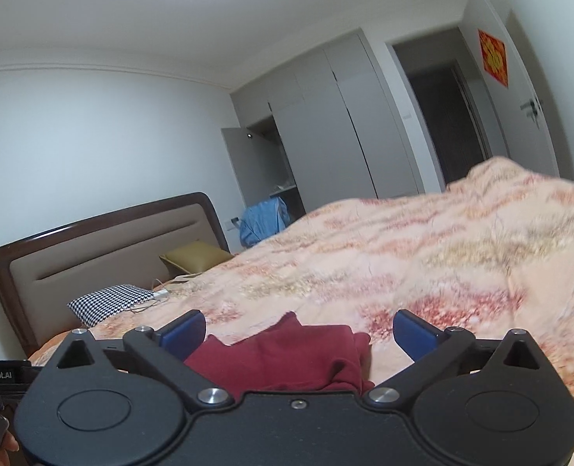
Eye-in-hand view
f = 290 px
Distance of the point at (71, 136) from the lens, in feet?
5.6 feet
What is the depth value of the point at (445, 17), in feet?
6.7 feet
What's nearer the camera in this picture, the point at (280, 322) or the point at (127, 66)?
the point at (280, 322)
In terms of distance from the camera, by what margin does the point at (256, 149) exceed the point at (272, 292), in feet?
9.6 feet
